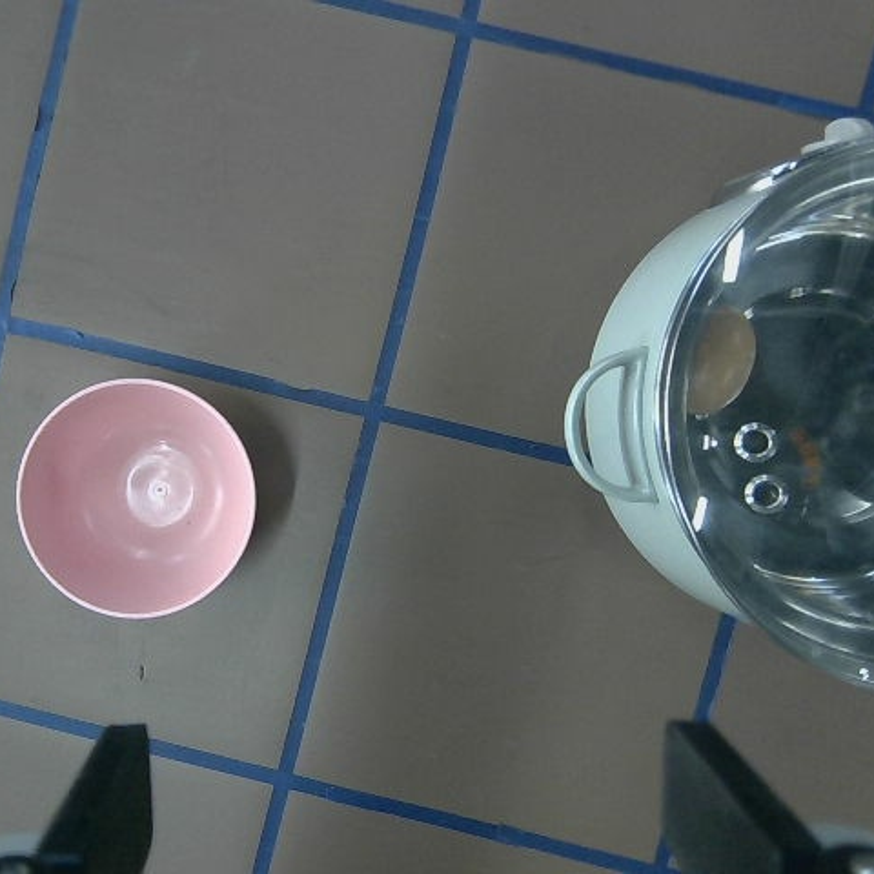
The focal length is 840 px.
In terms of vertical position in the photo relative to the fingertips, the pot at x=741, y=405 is further up.
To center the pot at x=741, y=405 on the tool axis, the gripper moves 21 cm to the right and 4 cm up.
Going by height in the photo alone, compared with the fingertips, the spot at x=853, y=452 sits higher.
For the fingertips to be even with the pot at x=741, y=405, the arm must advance 31 cm.
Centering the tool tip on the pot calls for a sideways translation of 21 cm to the right.
